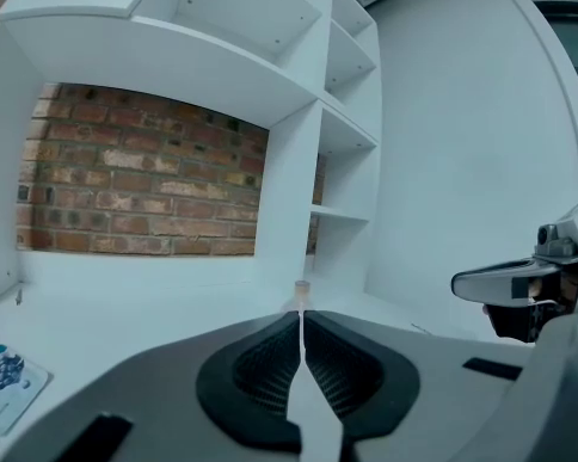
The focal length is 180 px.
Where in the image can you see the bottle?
(301, 287)

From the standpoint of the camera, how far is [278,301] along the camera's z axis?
43.6 centimetres

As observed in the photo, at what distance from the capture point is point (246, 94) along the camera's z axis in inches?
14.08

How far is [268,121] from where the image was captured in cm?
48.4

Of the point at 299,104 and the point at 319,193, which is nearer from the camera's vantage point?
the point at 299,104

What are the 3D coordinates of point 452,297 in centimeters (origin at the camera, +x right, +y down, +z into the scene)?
(63.9, 26.9, 53.7)

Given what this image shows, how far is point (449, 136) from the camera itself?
1.780ft

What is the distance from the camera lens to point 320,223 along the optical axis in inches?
27.42

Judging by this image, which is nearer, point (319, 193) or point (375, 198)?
point (375, 198)

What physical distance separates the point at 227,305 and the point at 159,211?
12.77 inches

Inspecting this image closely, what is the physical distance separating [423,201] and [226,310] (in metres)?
0.829

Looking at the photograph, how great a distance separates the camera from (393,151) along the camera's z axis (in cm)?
76.5

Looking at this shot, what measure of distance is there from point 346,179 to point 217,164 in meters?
0.438

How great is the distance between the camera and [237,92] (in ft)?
1.149

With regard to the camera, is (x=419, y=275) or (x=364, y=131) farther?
(x=419, y=275)

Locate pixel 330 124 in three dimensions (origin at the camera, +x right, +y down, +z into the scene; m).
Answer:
(0.109, -0.286, 0.433)

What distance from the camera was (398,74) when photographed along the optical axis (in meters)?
0.693

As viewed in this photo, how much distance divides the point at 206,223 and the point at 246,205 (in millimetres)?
149
